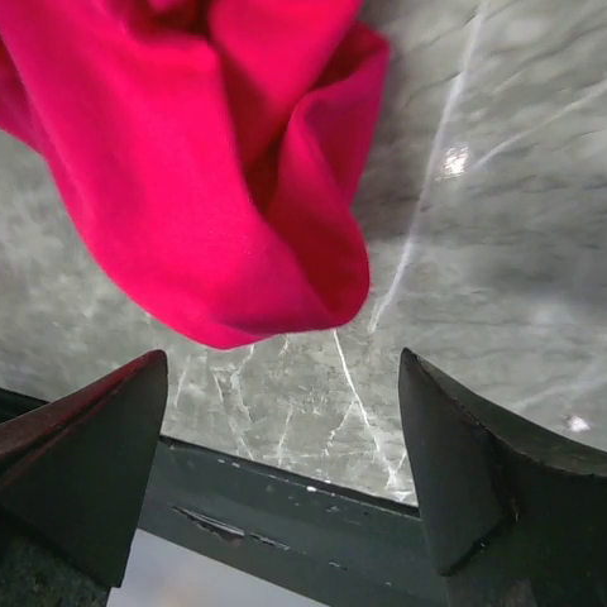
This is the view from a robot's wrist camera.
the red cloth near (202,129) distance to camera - 13.0 cm
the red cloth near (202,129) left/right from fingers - Left: 2.0 cm
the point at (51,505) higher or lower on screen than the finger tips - Lower
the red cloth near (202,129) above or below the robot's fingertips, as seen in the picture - Above
